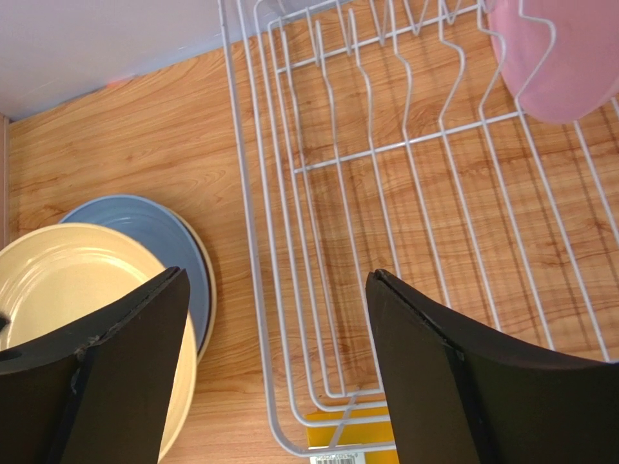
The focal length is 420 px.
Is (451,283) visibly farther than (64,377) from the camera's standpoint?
Yes

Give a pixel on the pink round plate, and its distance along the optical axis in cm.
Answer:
(581, 53), 26.3 cm

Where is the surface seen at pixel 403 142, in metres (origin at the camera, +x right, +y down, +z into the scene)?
(0.079, -0.076, 0.360)

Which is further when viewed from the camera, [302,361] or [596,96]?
[302,361]

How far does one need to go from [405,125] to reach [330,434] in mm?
263

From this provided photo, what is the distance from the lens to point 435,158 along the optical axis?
0.366m

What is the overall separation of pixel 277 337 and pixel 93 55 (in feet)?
1.184

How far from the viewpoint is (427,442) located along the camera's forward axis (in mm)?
92

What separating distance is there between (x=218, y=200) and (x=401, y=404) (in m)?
0.327

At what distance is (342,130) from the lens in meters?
0.391

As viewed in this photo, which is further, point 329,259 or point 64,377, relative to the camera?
point 329,259

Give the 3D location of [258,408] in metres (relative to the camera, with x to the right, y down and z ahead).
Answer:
(-0.045, 0.155, 0.361)

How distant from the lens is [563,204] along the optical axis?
0.335 meters

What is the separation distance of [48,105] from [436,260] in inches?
19.40

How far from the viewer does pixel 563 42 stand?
281 millimetres

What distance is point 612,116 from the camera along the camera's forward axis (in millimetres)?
339

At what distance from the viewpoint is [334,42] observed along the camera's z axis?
41.0 centimetres

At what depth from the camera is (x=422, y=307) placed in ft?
0.351
